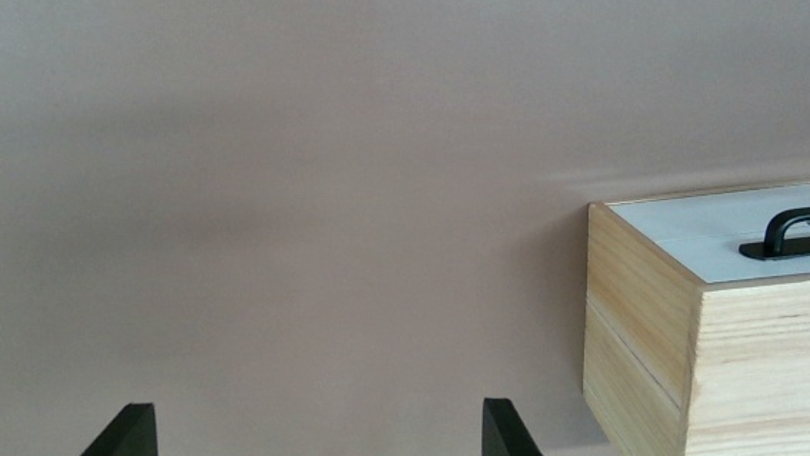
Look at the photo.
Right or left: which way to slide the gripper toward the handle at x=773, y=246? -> right
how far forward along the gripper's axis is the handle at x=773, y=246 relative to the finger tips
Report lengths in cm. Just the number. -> 27.4
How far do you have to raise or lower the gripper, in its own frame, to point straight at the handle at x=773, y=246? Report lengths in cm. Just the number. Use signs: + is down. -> -0.3
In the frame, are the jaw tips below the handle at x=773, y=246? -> yes
